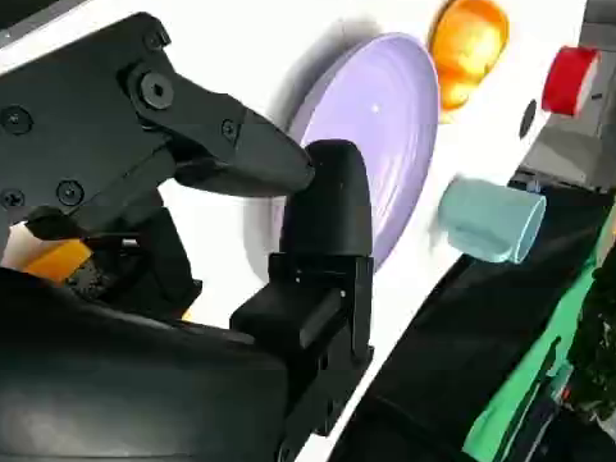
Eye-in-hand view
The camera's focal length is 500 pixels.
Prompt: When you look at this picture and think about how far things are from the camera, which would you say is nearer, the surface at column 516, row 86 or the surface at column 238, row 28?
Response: The surface at column 238, row 28

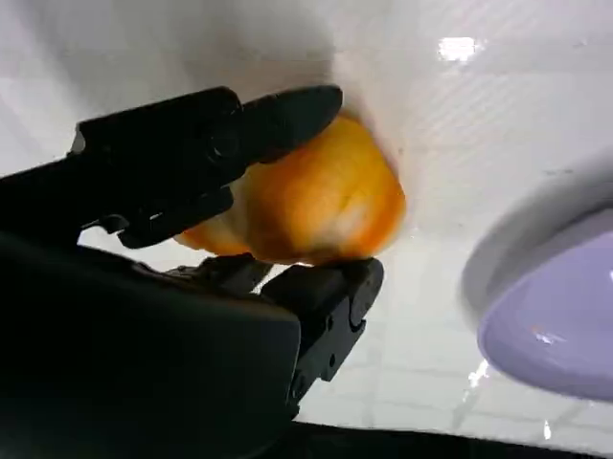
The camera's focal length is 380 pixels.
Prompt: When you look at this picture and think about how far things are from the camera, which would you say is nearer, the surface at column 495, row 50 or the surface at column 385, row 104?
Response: The surface at column 495, row 50

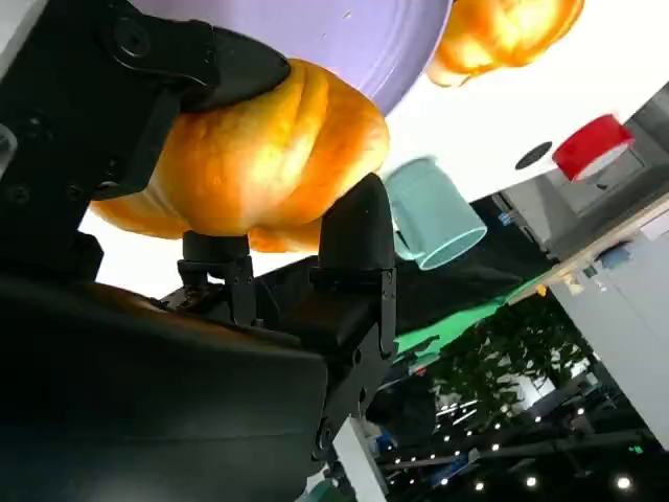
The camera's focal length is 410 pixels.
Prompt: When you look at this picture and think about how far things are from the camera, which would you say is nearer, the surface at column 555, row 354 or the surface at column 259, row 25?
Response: The surface at column 259, row 25

